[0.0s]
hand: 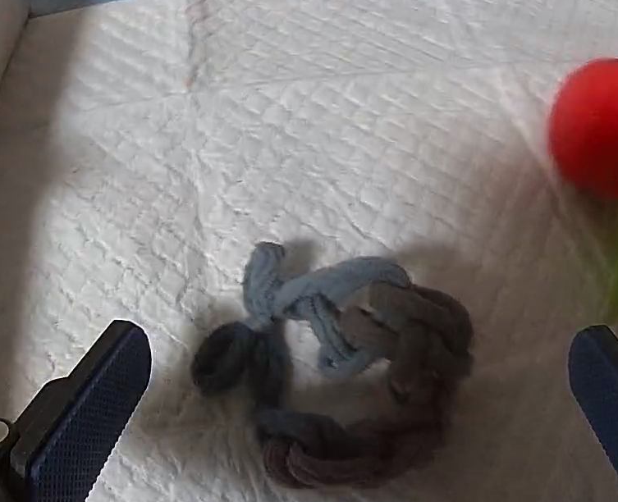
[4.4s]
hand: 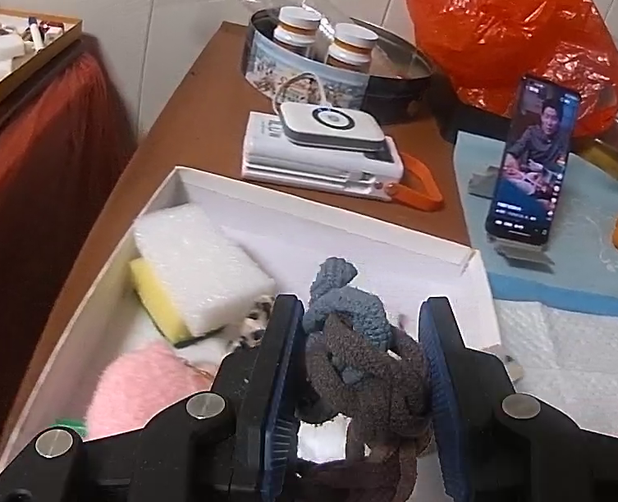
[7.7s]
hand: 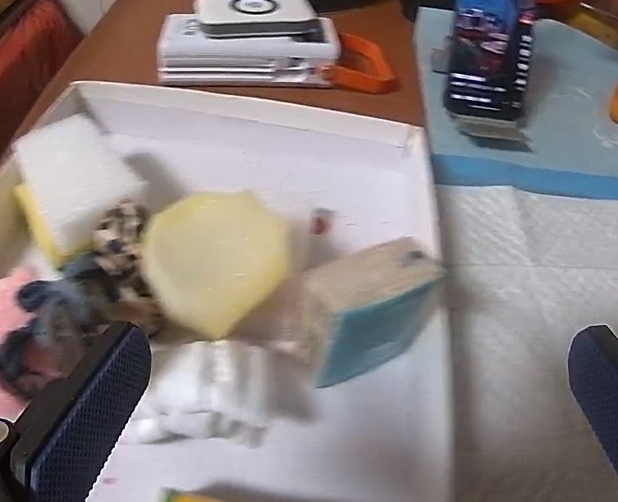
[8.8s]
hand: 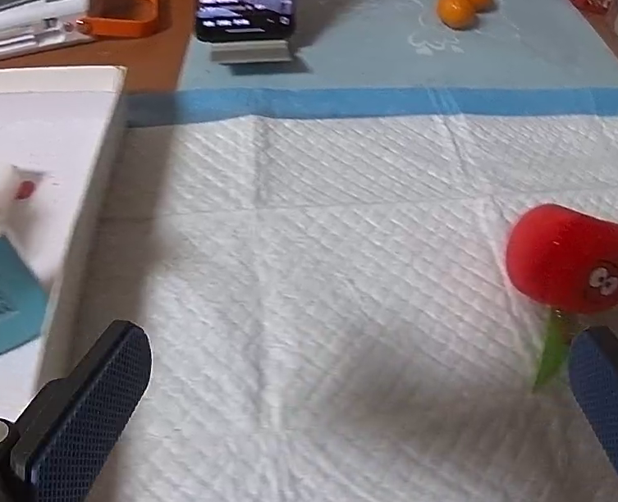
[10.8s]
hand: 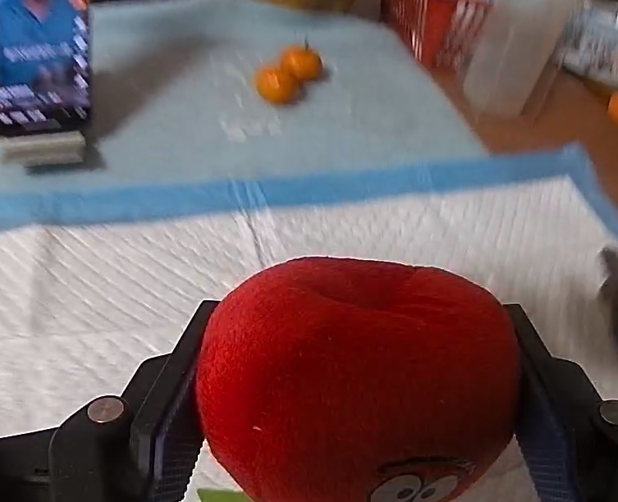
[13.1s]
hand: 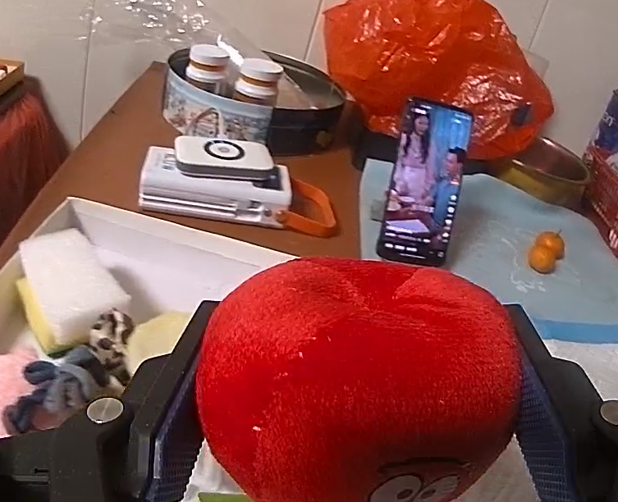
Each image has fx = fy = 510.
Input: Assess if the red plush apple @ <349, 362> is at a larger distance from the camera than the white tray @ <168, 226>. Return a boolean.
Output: False
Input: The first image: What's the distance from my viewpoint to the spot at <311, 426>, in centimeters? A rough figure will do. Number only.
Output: 12
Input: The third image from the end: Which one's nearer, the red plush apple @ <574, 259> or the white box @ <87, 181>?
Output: red plush apple
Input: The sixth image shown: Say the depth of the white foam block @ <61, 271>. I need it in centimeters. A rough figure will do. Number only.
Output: 32
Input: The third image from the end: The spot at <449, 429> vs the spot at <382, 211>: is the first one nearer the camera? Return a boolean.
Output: True
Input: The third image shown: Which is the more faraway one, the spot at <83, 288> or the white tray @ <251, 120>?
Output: white tray @ <251, 120>
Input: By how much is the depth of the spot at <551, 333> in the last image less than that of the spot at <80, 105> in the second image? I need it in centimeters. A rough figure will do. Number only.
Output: 26
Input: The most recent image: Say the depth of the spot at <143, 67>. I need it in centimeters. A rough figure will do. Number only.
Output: 82
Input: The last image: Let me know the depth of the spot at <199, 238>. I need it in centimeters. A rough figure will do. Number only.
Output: 41
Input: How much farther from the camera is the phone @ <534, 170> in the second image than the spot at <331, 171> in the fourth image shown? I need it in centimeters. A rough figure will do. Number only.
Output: 16
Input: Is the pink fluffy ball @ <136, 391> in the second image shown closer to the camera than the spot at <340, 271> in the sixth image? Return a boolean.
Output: False
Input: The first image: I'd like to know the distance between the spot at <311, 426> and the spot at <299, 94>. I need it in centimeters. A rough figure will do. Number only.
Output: 12
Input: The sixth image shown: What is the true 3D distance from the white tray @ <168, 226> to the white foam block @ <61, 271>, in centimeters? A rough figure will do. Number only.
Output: 11
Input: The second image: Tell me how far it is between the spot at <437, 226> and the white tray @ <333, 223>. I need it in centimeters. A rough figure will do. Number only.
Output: 13
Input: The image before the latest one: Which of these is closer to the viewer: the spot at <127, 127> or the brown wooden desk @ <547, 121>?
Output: spot at <127, 127>
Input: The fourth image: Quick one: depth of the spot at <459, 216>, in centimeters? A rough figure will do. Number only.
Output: 28
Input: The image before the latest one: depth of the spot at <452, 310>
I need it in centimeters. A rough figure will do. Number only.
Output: 9
